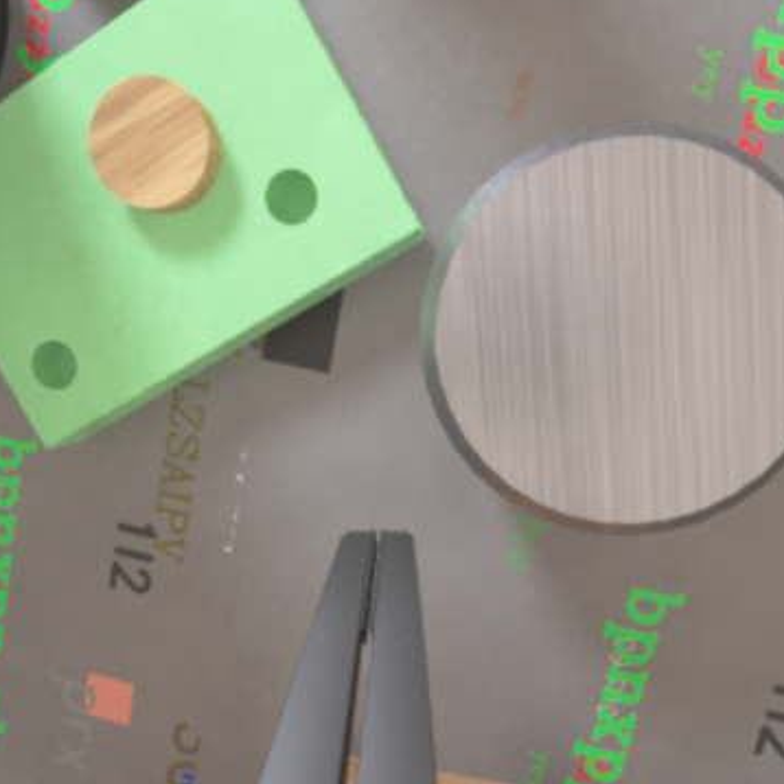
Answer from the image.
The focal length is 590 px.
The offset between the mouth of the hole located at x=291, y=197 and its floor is 1 cm.
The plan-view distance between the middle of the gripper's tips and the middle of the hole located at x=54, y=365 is 10 cm.
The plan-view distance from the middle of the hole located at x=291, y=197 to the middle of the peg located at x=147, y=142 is 3 cm.
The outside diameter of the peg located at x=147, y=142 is 3 cm.
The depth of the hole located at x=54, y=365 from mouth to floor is 1 cm.
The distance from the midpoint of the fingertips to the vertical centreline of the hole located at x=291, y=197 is 8 cm.
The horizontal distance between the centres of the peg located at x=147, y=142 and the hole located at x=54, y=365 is 6 cm.
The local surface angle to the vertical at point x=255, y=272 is 90°.
